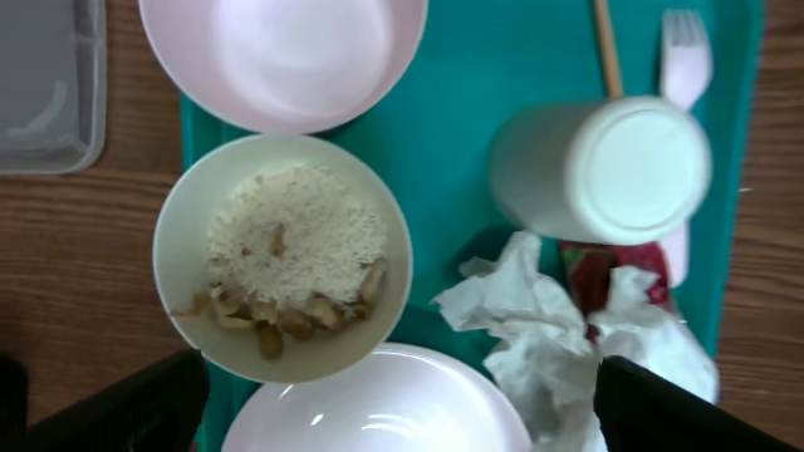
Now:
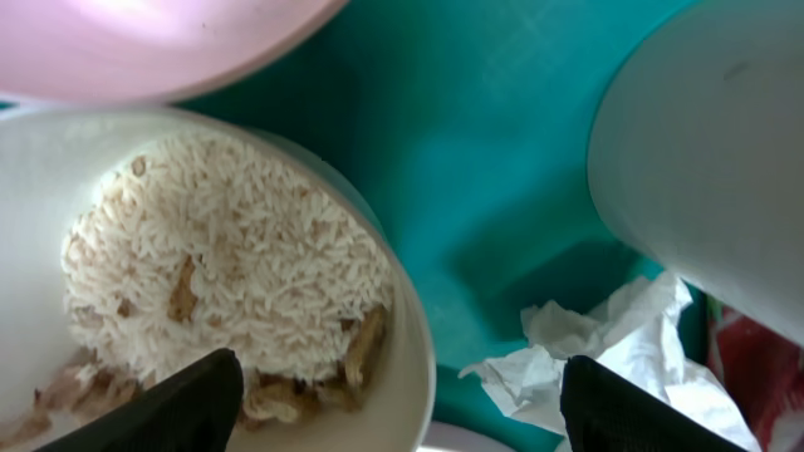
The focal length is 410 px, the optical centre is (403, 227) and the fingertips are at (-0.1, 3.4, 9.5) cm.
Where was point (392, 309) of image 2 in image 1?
[388, 258]
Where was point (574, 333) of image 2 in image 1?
[486, 270]
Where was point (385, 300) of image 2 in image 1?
[384, 253]
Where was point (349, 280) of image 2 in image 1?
[365, 240]
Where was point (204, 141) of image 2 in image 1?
[294, 167]
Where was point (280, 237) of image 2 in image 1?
[331, 215]
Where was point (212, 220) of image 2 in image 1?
[296, 205]
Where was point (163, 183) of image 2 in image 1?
[271, 187]
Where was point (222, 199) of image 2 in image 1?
[302, 195]
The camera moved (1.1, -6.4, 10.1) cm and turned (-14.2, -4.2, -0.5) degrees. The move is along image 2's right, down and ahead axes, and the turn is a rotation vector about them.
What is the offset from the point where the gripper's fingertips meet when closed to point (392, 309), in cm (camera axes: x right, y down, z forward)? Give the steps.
Match in image 1: (388, 258)
Lens distortion: small
With the camera's turn undone = (388, 258) rotated by (14.2, 4.2, 0.5) degrees = (418, 156)
Disparity in y = 156 - 309 = -153 px
Pixels from centre = 156 - 227 = -71 px
Depth = (focal length * move down - pixels from centre * move ahead) / disparity = (410 * (-6.4) - (-71) * 10.1) / (-153) = (-2624 - (-717.1)) / (-153) = -1906.9 / (-153) = 12.5 cm
Right of the camera = (x - centre x) * depth / focal length = (392 - 403) * 12.5 / 410 = -0.3 cm
Down from the camera = (y - centre y) * depth / focal length = (309 - 227) * 12.5 / 410 = 2.5 cm
From the fingertips = (right, down, depth) - fingertips = (-0.3, 2.5, 12.5) - (-0.1, 3.4, 9.5) = (-0.2, -0.9, 3.0) cm
Would closing now pinch that exact spot? no
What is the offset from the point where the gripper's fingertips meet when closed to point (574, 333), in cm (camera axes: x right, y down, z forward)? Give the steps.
Match in image 1: (486, 270)
Lens distortion: small
With the camera's turn undone = (486, 270) rotated by (14.2, 4.2, 0.5) degrees = (518, 169)
Disparity in y = 169 - 333 = -164 px
Pixels from centre = 169 - 227 = -58 px
Depth = (focal length * move down - pixels from centre * move ahead) / disparity = (410 * (-6.4) - (-58) * 10.1) / (-164) = (-2624 - (-585.8)) / (-164) = -2038.2 / (-164) = 12.4 cm
Right of the camera = (x - centre x) * depth / focal length = (574 - 403) * 12.4 / 410 = 5.2 cm
Down from the camera = (y - centre y) * depth / focal length = (333 - 227) * 12.4 / 410 = 3.2 cm
From the fingertips = (right, down, depth) - fingertips = (5.2, 3.2, 12.4) - (-0.1, 3.4, 9.5) = (5.3, -0.2, 2.9) cm
Would closing now pinch that exact spot? no
